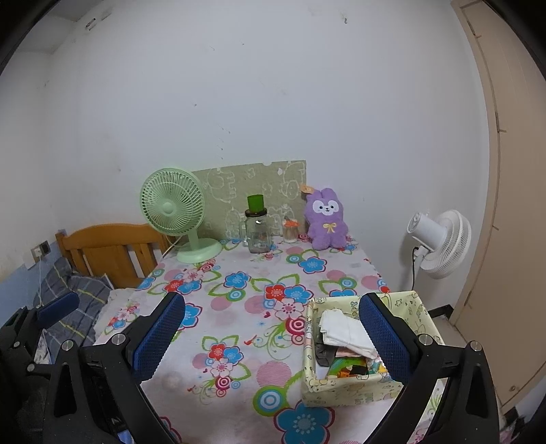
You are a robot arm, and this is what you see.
Relative to the camera, where is the white floor fan? Axes are x forward, y left, z up; units are metres.
0.591, -0.649, -0.015

Give the 3D coordinates of the purple plush rabbit relative to the camera origin, in metres, with the axis convention x forward, y left, z up.
0.657, -0.184, 0.012

